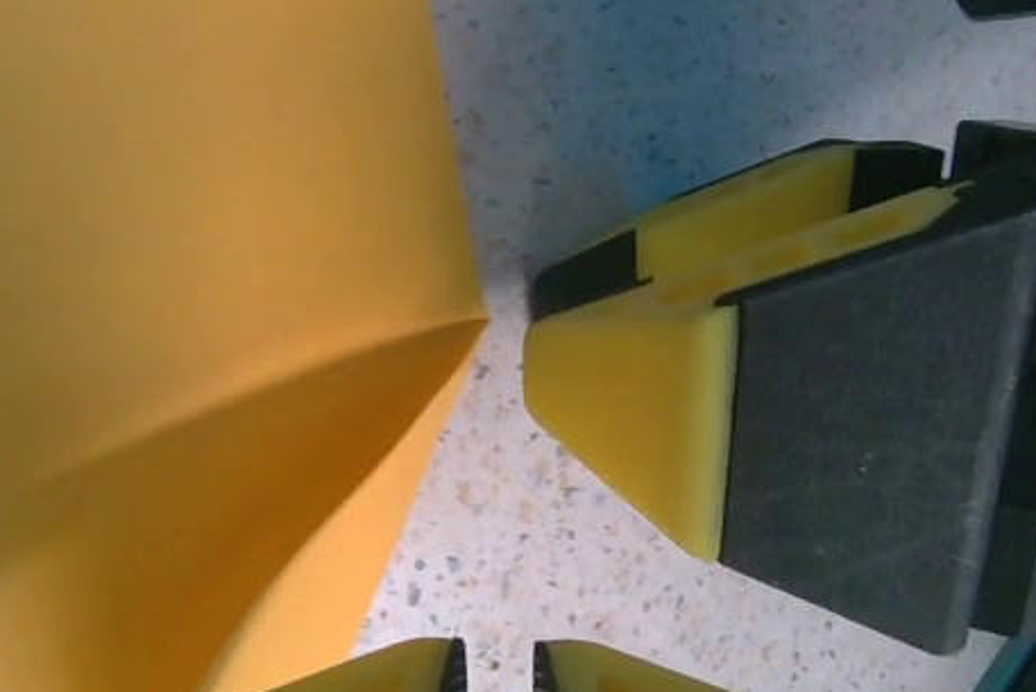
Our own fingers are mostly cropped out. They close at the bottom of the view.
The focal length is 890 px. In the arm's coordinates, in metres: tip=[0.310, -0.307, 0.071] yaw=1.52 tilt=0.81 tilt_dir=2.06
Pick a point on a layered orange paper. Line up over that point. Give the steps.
Layered orange paper: at (121, 311)
Where the gripper would land: (246, 549)
Offset right in the image ≈ -0.018 m
Offset up in the image ≈ 0.038 m
Image right, in the arm's axes = (cos(yaw), sin(yaw)) = (cos(1.52), sin(1.52)) = (0.051, 0.999)
Image up, in the arm's axes = (-sin(yaw), cos(yaw)) = (-0.999, 0.051)
Move = offset right × image right + offset up × image up = -0.018 × (0.051, 0.999) + 0.038 × (-0.999, 0.051) = (-0.039, -0.016) m
Target = tip + move = (0.310, -0.307) + (-0.039, -0.016) = (0.271, -0.323) m
Length of the move = √((-0.039)² + (-0.016)²) = 0.042 m
Lined up before moving (within 0.02 m)? 0.042 ≥ 0.02, so no
